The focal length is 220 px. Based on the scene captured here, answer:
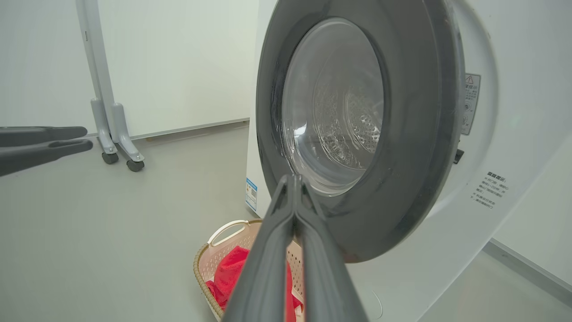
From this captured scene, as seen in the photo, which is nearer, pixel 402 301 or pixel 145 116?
pixel 402 301

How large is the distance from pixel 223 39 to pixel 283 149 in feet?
2.672

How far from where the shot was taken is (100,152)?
0.959m

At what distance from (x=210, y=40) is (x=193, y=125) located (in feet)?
1.385

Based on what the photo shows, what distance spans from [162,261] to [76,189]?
1.503 ft

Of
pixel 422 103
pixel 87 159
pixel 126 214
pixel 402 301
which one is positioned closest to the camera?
pixel 422 103

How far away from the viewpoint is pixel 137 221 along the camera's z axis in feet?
2.212

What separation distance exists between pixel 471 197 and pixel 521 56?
175 millimetres

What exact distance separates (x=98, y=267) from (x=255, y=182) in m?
0.453

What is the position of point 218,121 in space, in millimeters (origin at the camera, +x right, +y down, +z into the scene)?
(-371, -217, 1250)

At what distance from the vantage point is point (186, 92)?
41.55 inches

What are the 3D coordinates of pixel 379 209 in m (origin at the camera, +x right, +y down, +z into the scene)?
(0.110, 0.056, 0.252)

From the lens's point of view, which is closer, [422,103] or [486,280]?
[422,103]

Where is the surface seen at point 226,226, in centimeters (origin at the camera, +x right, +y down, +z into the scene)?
(-13.3, 15.3, 51.1)

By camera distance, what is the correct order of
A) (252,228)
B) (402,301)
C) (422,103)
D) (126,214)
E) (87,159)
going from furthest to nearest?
(87,159) → (126,214) → (252,228) → (402,301) → (422,103)

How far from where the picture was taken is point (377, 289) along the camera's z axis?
0.435 metres

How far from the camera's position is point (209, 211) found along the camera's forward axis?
2.484 feet

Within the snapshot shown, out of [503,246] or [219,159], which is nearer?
[503,246]

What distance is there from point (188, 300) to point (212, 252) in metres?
0.134

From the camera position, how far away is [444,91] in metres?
0.184

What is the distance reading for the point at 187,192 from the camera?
82.5cm

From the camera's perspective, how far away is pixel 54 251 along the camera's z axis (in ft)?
1.769

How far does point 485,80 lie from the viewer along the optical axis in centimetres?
26.0
